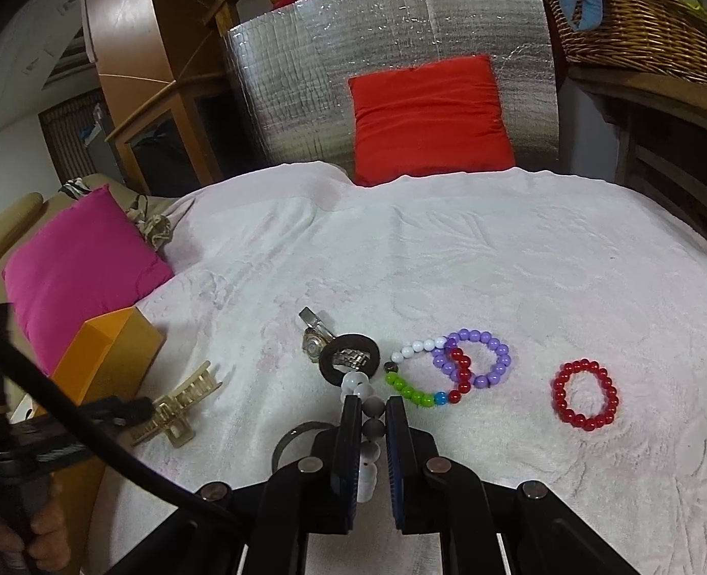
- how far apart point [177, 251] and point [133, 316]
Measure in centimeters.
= 39.7
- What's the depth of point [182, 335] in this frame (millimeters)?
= 364
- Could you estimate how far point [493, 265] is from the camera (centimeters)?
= 30.7
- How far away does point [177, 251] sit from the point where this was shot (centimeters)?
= 66.3
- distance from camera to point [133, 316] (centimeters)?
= 31.6
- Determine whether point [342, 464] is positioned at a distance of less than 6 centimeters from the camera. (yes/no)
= No
